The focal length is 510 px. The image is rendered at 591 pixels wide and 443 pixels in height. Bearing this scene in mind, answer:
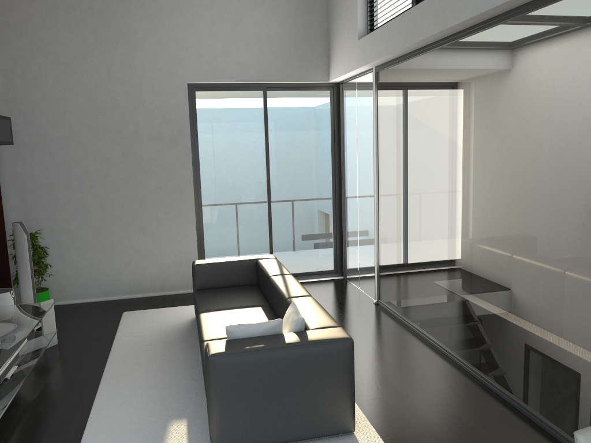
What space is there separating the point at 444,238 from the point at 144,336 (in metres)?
3.08

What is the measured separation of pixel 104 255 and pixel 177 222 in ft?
3.24

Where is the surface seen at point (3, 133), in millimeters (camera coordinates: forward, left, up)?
(5393, 3074, 927)

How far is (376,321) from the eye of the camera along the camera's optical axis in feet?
17.8

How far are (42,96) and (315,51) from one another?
3.40 metres

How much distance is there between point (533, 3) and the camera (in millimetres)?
3141

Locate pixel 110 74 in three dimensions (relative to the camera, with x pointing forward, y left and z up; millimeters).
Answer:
(6196, 2239, 1778)

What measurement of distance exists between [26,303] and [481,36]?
5082 millimetres

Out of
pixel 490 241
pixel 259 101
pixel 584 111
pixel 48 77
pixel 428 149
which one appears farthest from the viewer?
pixel 259 101

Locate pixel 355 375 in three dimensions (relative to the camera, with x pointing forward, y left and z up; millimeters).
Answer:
(4158, -490, -1254)

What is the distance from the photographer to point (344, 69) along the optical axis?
20.3ft

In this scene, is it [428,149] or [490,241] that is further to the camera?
[428,149]

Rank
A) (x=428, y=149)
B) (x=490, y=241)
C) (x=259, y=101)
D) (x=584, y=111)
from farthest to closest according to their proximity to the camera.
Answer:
(x=259, y=101), (x=428, y=149), (x=490, y=241), (x=584, y=111)

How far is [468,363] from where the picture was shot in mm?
4141

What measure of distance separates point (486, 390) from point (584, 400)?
952 mm

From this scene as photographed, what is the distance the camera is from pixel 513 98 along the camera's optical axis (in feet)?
11.1

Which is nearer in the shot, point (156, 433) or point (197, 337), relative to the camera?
point (156, 433)

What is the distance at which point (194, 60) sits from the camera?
639cm

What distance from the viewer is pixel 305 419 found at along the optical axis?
125 inches

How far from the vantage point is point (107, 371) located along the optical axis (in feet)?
14.4

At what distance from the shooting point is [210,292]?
17.5 feet

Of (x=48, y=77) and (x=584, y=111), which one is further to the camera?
(x=48, y=77)

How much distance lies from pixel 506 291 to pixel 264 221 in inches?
154
